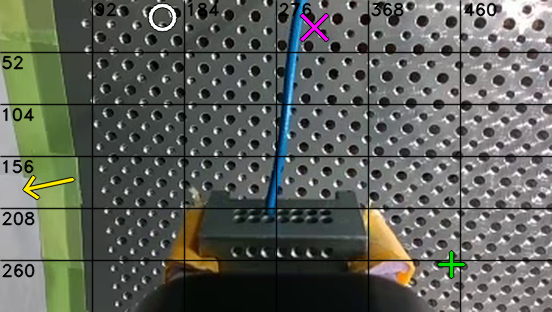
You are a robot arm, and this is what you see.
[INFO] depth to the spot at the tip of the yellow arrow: 41.9 centimeters
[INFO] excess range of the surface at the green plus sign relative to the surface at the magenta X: 5.9 centimeters
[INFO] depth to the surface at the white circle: 35.3 centimeters
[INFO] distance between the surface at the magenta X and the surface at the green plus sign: 23.2 centimeters
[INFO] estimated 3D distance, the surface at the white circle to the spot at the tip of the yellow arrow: 20.2 centimeters
